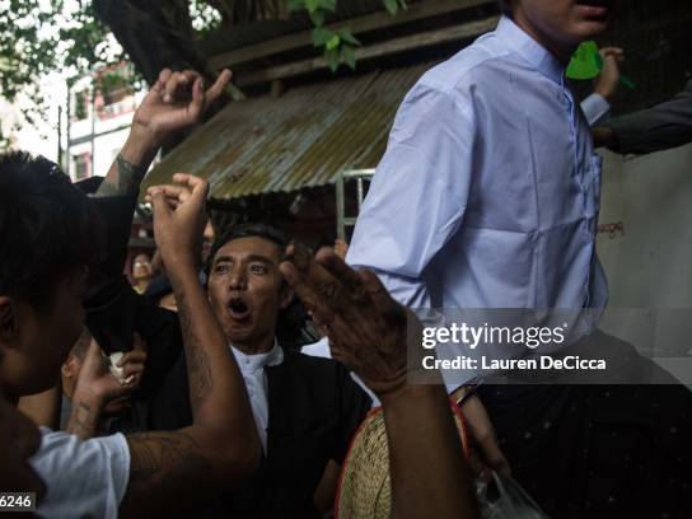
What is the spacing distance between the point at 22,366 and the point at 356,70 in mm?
5862

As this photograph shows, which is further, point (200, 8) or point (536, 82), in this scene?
point (200, 8)

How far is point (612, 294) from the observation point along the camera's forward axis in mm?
4167

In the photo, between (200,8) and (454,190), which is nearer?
(454,190)

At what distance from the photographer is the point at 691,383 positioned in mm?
2912

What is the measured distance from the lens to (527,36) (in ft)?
7.12

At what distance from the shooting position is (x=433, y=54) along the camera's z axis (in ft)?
21.5

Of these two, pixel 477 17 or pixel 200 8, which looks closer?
pixel 477 17

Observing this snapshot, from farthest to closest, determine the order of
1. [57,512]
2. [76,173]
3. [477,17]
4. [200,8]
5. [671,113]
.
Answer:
1. [76,173]
2. [200,8]
3. [477,17]
4. [671,113]
5. [57,512]

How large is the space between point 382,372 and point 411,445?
14 centimetres

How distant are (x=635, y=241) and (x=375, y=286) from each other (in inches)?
117

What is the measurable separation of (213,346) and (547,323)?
830mm

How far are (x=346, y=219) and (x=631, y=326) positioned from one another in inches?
114

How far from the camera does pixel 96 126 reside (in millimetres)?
30138

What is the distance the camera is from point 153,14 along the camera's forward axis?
21.4 ft

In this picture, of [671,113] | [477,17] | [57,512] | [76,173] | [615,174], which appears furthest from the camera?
[76,173]

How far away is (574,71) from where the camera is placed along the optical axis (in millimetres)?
3146

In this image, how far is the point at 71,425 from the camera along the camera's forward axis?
2.28m

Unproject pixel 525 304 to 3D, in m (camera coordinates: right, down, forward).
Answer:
(0.43, 0.11, 2.00)

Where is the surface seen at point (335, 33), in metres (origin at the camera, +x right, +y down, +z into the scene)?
(-0.07, -1.36, 5.00)

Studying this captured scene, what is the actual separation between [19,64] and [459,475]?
12197mm

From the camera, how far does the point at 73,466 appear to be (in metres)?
1.43

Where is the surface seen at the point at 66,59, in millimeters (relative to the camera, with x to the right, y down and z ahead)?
(-3471, -2490, 10276)
